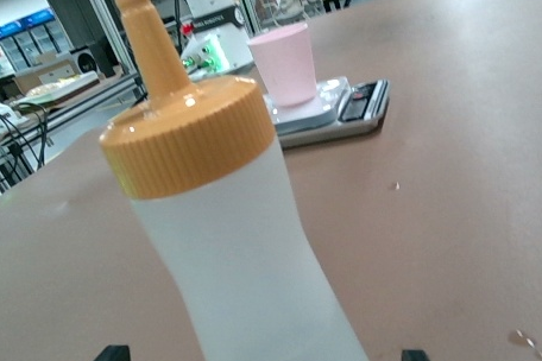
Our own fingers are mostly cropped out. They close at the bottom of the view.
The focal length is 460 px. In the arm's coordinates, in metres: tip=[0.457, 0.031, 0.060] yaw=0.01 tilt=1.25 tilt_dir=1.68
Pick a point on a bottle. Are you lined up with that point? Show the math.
Bottle: at (195, 158)
Going straight down, the gripper lands at: (269, 358)
Offset right in the image ≈ 0.009 m (as if seen from straight overhead; perspective puts the point's pixel left of the landing spot)
Offset up in the image ≈ -0.008 m (as if seen from straight overhead; perspective puts the point's pixel above the landing spot)
Image right, in the arm's axes = (cos(yaw), sin(yaw)) = (cos(0.01), sin(0.01)) = (1.000, 0.010)
Image up, in the arm's axes = (-sin(yaw), cos(yaw)) = (-0.010, 1.000)
Move = offset right × image right + offset up × image up = 0.009 × (1.000, 0.010) + (-0.008) × (-0.010, 1.000) = (0.009, -0.008) m
New position = tip + move = (0.457, 0.031) + (0.009, -0.008) = (0.466, 0.023) m
Distance to move = √(0.009² + (-0.008)²) = 0.012 m
Lined up (within 0.02 m)? 0.012 < 0.02, so yes
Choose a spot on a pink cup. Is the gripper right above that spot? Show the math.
Pink cup: at (282, 52)
Going straight down, the gripper lands at: (269, 358)
Offset right in the image ≈ 0.008 m
Offset up in the image ≈ 0.418 m
Image right, in the arm's axes = (cos(yaw), sin(yaw)) = (cos(0.01), sin(0.01)) = (1.000, 0.010)
Image up, in the arm's axes = (-sin(yaw), cos(yaw)) = (-0.010, 1.000)
Move = offset right × image right + offset up × image up = 0.008 × (1.000, 0.010) + 0.418 × (-0.010, 1.000) = (0.004, 0.418) m
New position = tip + move = (0.457, 0.031) + (0.004, 0.418) = (0.461, 0.449) m
Distance to move = √(0.004² + 0.418²) = 0.418 m
Lined up (within 0.02 m)? 0.418 ≥ 0.02, so no
